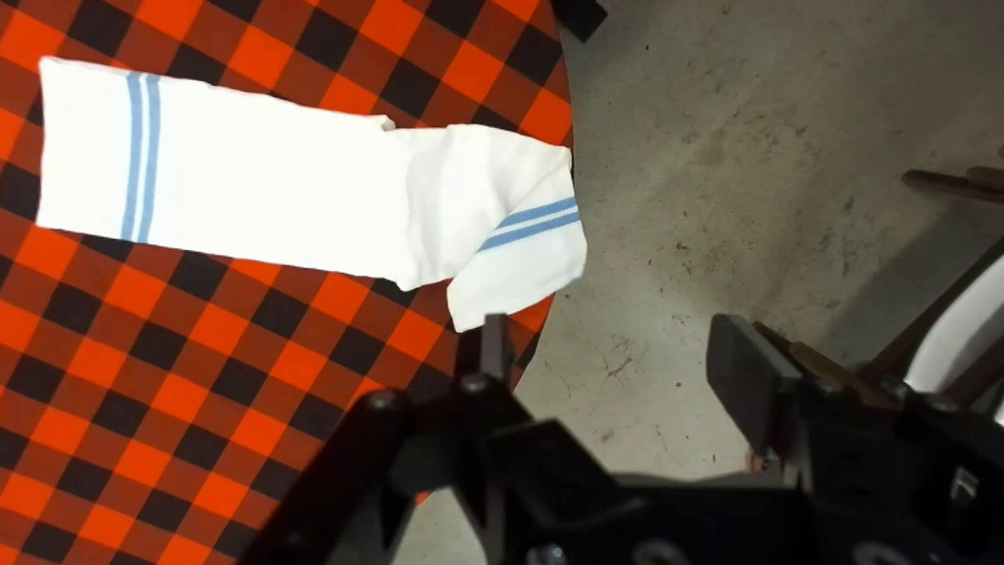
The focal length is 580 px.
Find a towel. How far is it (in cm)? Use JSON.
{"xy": [274, 180], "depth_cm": 51.2}
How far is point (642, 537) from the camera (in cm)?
7.4
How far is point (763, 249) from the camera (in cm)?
138.7
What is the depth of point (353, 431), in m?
0.106
